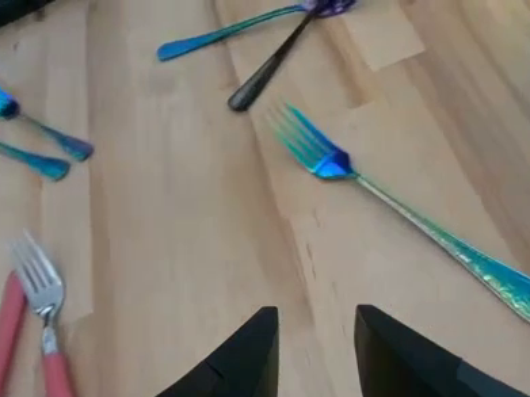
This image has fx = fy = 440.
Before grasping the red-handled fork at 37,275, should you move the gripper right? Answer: nope
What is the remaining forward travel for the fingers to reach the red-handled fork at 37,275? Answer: 18.8 centimeters
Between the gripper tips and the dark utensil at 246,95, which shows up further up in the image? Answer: the dark utensil at 246,95
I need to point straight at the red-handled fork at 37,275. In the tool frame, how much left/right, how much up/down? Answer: left 18.3 centimeters / down 7.2 centimeters
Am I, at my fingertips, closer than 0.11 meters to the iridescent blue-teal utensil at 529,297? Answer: nope
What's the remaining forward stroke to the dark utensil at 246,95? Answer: 25.8 centimeters
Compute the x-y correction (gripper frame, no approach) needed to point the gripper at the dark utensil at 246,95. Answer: left 3.7 centimeters / up 4.7 centimeters
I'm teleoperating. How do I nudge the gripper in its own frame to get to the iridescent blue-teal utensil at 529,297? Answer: right 11.2 centimeters / down 4.2 centimeters / forward 9.7 centimeters
